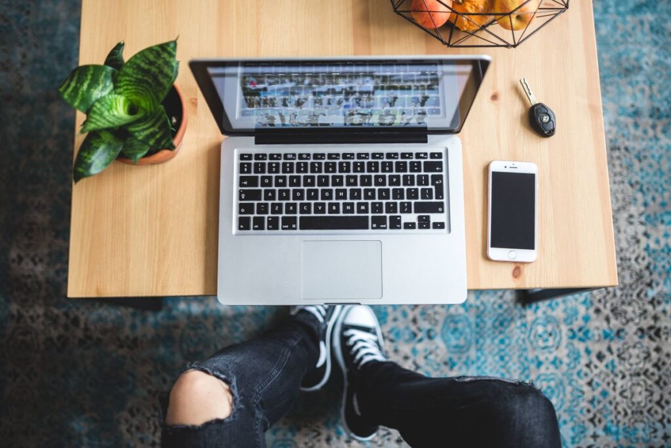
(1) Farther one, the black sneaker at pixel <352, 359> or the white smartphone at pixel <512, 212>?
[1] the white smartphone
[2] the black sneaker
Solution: [2]
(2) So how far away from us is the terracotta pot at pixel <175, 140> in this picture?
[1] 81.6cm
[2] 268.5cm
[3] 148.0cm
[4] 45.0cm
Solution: [1]
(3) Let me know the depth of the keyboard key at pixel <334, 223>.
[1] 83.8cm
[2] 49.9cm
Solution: [1]
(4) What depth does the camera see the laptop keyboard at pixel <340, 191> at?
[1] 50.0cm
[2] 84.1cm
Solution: [2]
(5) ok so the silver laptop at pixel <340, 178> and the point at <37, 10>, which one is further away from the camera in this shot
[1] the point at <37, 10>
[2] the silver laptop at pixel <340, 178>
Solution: [1]
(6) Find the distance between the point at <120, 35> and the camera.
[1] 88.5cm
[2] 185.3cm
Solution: [1]
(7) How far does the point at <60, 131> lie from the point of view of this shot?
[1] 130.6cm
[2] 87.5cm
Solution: [1]
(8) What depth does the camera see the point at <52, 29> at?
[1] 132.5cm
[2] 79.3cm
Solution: [1]
